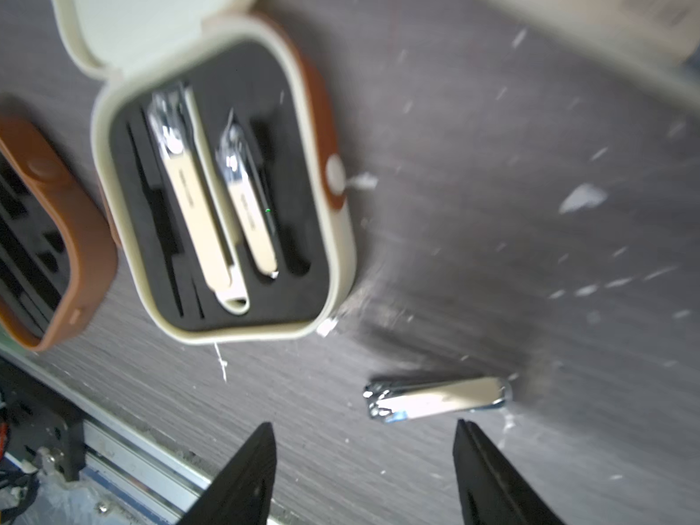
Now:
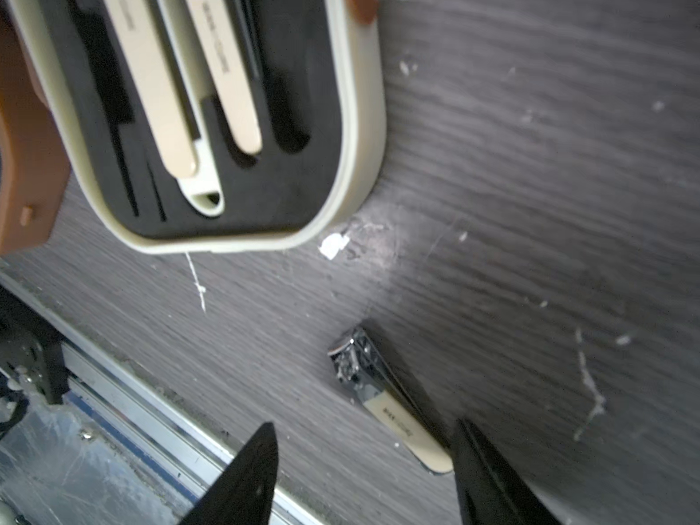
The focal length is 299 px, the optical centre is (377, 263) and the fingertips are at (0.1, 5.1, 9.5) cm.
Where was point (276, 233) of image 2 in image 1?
[289, 326]
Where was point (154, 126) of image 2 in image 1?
[201, 258]
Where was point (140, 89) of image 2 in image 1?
[193, 236]
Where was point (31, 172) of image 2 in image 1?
[88, 283]
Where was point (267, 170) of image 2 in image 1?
[282, 286]
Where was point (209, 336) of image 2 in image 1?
[229, 401]
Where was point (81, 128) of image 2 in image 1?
[141, 257]
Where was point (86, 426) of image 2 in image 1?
[103, 498]
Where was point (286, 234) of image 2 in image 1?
[296, 326]
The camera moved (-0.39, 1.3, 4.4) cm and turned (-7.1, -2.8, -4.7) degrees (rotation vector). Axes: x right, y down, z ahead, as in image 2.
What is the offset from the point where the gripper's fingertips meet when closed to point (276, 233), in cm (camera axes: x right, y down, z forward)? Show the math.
Match in image 1: (289, 326)
Lens distortion: small, but non-square pixels can throw off triangulation
Estimated depth ≈ 8.2 cm
Right of the camera = (x − centre x) × depth / focal length = (276 − 377) × 8.2 / 299 = -2.8 cm
Down from the camera = (y − centre y) × depth / focal length = (233 − 263) × 8.2 / 299 = -0.8 cm
From the fingertips = (right, down, depth) − fingertips = (-2.8, -0.8, 8.2) − (0.1, 5.1, 9.5) = (-2.9, -5.9, -1.3) cm
Between the fingers? no
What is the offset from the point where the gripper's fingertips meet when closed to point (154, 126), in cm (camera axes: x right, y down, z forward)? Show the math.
Match in image 1: (201, 258)
Lens distortion: small, but non-square pixels can throw off triangulation
Estimated depth ≈ 8.5 cm
Right of the camera ≈ -6.4 cm
Down from the camera ≈ -3.6 cm
From the fingertips = (right, down, depth) − fingertips = (-6.4, -3.6, 8.5) − (0.1, 5.1, 9.5) = (-6.5, -8.7, -1.0) cm
Between the fingers? no
